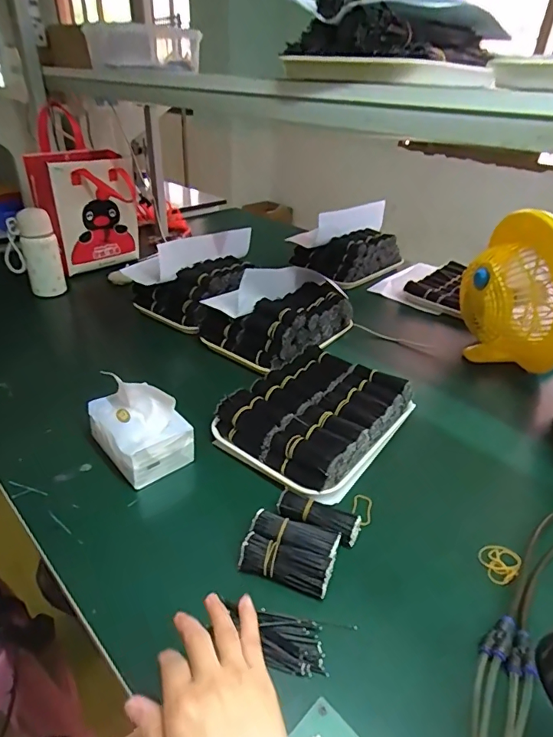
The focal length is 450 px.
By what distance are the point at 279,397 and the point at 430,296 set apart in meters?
0.589

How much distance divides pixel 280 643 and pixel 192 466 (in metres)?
0.277

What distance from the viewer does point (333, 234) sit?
4.038ft

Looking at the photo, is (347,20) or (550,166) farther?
(550,166)

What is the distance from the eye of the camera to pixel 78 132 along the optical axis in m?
1.375

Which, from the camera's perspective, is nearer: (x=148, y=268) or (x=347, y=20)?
(x=347, y=20)

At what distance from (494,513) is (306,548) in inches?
10.98

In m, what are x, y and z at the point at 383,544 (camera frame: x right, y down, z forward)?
(0.132, 0.218, 0.555)

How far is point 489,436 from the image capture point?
77.9 centimetres

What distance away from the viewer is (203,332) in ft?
2.999

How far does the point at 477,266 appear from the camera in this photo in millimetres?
832

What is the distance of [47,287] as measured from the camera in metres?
1.054

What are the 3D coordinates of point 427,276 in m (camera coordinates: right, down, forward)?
(0.414, -0.254, 1.233)

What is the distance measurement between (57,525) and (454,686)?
46.9 cm

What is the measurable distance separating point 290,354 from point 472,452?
35.3 centimetres

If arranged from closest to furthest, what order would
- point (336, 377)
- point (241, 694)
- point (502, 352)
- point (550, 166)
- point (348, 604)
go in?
point (241, 694) → point (348, 604) → point (336, 377) → point (502, 352) → point (550, 166)

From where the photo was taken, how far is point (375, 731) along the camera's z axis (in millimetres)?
398

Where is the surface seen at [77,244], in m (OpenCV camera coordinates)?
(-0.517, -0.324, 1.167)

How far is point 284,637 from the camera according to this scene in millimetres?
446

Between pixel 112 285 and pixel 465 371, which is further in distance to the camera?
pixel 112 285

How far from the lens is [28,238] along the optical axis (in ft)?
3.309

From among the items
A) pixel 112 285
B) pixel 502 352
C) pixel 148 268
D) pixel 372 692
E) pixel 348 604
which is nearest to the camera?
pixel 372 692

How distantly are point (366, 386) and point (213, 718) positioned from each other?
526 millimetres
